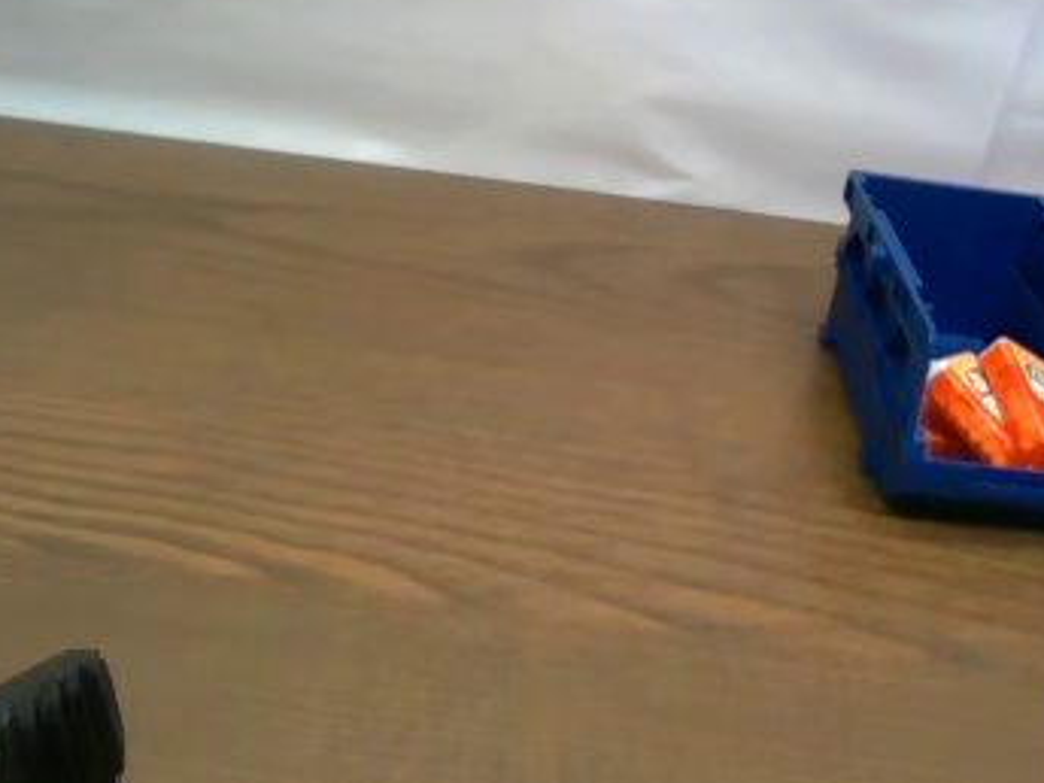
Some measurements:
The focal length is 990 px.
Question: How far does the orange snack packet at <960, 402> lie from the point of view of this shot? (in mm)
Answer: around 391 millimetres

